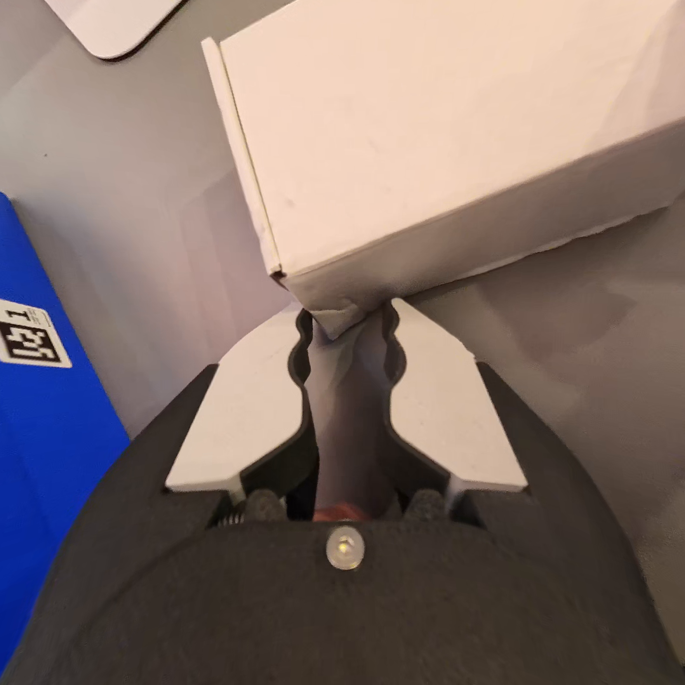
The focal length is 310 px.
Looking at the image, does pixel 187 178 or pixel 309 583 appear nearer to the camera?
pixel 309 583

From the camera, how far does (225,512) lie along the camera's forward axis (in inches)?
2.48

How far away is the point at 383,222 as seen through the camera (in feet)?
0.299

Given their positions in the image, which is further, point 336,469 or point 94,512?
point 336,469

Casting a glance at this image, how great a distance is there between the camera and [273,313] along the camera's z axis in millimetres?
159

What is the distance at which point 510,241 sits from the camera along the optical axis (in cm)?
11.4

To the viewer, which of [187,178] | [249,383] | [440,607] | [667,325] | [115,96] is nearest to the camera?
[440,607]

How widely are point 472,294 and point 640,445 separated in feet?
0.273

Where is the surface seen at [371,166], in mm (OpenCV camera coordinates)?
(9, -56, 96)

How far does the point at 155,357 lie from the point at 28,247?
0.119m

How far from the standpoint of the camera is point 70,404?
0.150 meters

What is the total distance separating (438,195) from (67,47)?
312 millimetres

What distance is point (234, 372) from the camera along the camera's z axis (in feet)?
0.294

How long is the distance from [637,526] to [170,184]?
0.273 meters

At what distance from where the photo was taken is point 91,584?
0.051m

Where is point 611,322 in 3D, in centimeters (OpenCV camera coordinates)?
(10.8, -0.9, 12.3)

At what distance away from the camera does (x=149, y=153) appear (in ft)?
0.623

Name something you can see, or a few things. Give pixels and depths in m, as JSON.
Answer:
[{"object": "white rounded board", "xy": [124, 2], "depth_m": 0.207}, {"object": "blue bin", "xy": [27, 421], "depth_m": 0.128}, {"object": "shut white mailer box", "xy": [419, 139], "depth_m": 0.093}, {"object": "grey table", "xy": [96, 179], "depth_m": 0.197}]
